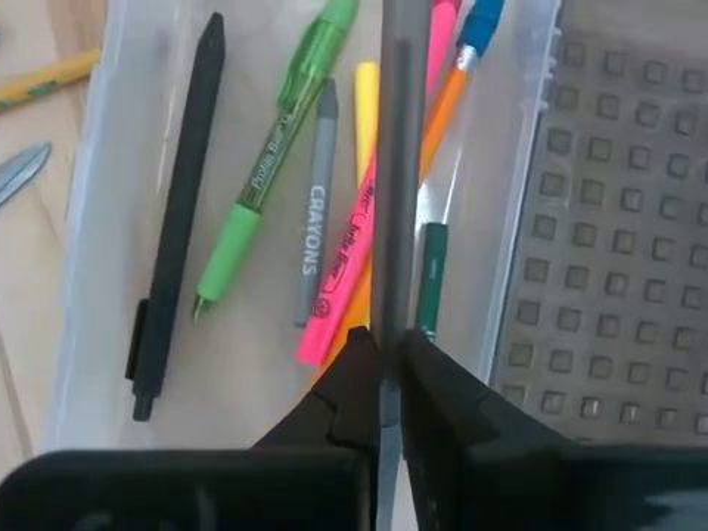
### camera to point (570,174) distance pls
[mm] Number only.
190

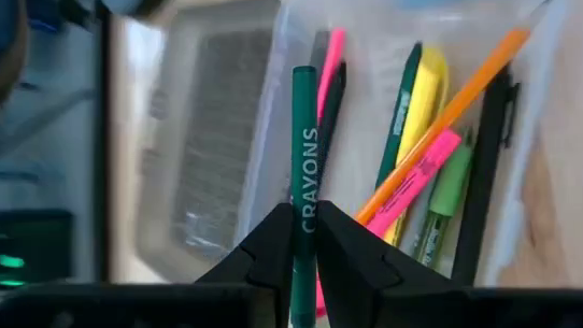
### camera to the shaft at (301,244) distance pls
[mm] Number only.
96

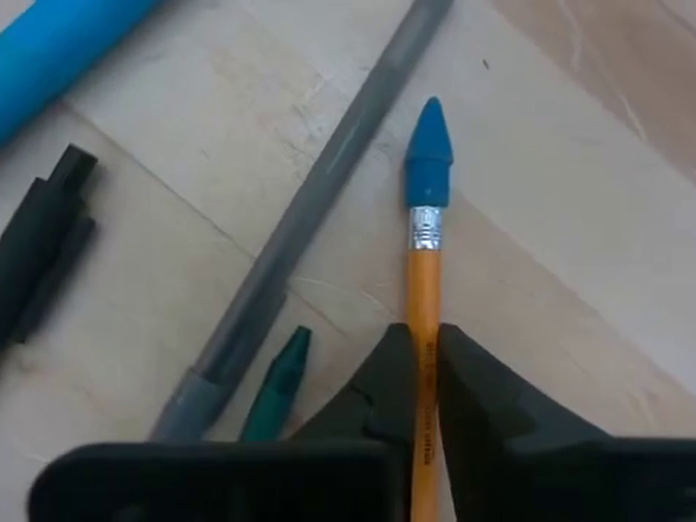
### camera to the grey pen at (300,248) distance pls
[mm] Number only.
107

